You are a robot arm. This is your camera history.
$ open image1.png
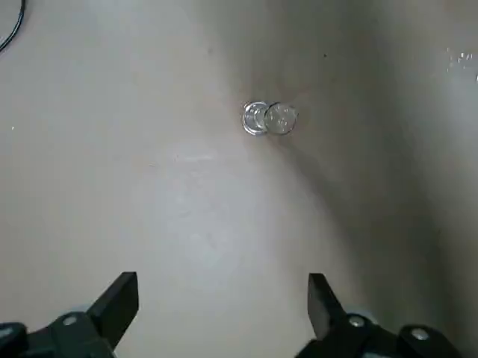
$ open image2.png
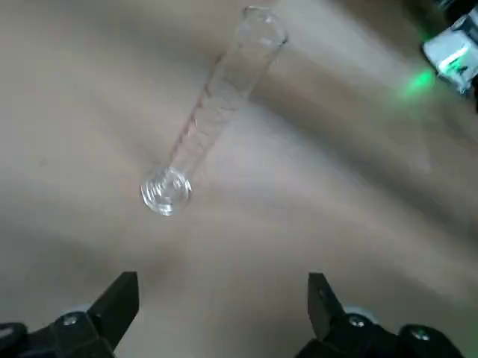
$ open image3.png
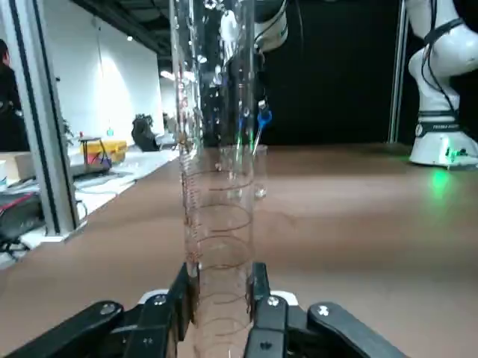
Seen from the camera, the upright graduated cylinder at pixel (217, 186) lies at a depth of 12cm.
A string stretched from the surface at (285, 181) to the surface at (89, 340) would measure 79cm.
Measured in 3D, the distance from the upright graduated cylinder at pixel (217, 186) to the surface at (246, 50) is 5cm.
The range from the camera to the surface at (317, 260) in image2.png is 43cm.
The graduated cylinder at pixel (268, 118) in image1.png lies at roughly 50cm from the camera.
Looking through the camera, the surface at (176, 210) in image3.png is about 64cm away.
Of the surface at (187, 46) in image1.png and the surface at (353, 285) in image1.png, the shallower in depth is the surface at (187, 46) in image1.png.
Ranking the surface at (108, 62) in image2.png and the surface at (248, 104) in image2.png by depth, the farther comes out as the surface at (248, 104) in image2.png.
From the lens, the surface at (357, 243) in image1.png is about 56cm away.
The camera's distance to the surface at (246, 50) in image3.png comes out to 11cm.
